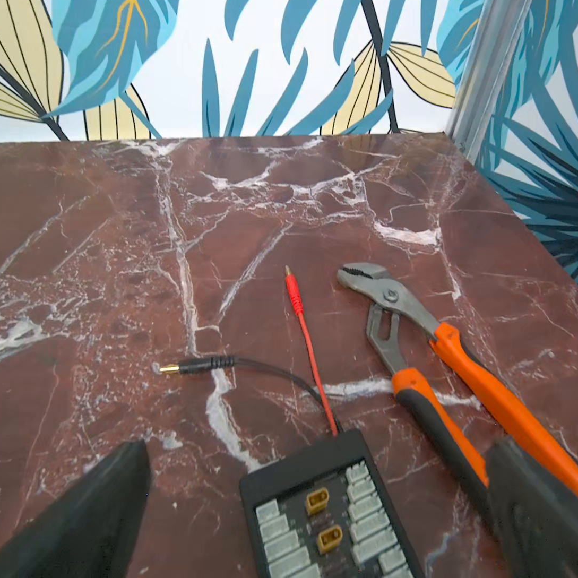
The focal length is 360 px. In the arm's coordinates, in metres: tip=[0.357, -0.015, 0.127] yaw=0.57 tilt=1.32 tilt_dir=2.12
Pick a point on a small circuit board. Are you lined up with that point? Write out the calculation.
Small circuit board: at (322, 519)
Where the gripper would land if lowered straight down: (302, 554)
Error right in the image ~ 0.009 m
Error up in the image ~ 0.012 m
Image right, in the arm's axes = (cos(yaw), sin(yaw)) = (cos(0.57), sin(0.57)) = (0.842, 0.540)
Image up, in the arm's axes = (-sin(yaw), cos(yaw)) = (-0.540, 0.842)
Move = error right * image right + error up * image up = 0.009 * (0.842, 0.540) + 0.012 * (-0.540, 0.842) = (0.001, 0.015) m
Goal = tip + move = (0.357, -0.015) + (0.001, 0.015) = (0.358, 0.000) m
Length of the move = sqrt(0.001**2 + 0.015**2) = 0.015 m
Lined up (within 0.02 m)? 0.015 < 0.02, so yes
